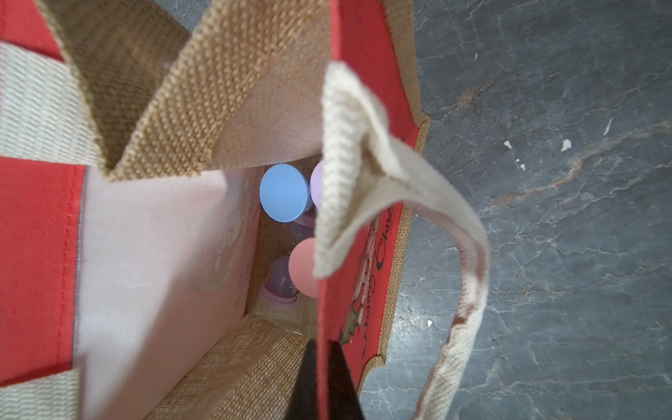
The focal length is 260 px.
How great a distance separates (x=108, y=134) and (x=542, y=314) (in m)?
0.345

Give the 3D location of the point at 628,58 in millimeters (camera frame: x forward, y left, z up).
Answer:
(233, -255, 124)

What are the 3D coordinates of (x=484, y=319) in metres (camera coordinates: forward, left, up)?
(0.276, -0.152, -0.104)

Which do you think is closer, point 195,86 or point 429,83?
point 195,86

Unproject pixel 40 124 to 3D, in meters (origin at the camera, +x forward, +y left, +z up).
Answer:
(0.089, 0.104, 0.028)

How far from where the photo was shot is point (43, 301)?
0.108 meters

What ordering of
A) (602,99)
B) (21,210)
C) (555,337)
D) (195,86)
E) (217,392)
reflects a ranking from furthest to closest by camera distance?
(555,337) > (602,99) > (217,392) > (21,210) > (195,86)

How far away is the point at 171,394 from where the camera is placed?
0.171m

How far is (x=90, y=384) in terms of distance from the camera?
126 millimetres

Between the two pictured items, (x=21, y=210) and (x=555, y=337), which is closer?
(x=21, y=210)

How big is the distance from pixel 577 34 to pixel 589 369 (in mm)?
290

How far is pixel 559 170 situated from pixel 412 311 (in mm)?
191

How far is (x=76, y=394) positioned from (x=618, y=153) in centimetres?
41.0

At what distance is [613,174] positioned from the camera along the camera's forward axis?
24.2cm

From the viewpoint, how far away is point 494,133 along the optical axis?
260 millimetres

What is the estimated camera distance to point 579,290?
0.255 metres

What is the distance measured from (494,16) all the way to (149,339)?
0.371 metres

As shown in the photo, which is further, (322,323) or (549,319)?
(549,319)

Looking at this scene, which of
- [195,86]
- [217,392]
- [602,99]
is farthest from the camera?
[602,99]

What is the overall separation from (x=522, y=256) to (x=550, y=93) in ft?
0.479

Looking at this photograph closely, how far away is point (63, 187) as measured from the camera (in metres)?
0.109

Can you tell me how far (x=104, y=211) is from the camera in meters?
0.123

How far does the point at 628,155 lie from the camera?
0.239 meters
